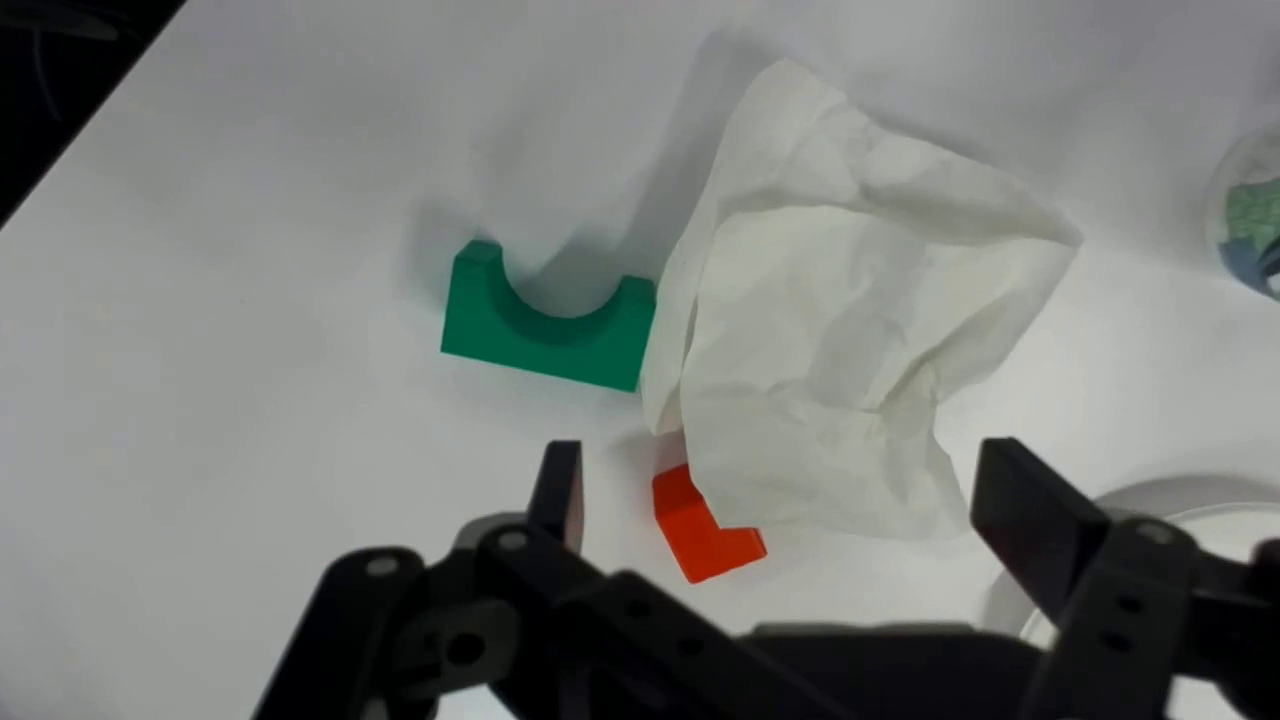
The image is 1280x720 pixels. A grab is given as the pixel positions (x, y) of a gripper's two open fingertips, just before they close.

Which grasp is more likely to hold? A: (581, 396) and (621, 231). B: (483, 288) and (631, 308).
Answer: A

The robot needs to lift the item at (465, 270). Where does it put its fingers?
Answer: [[541, 378], [562, 277]]

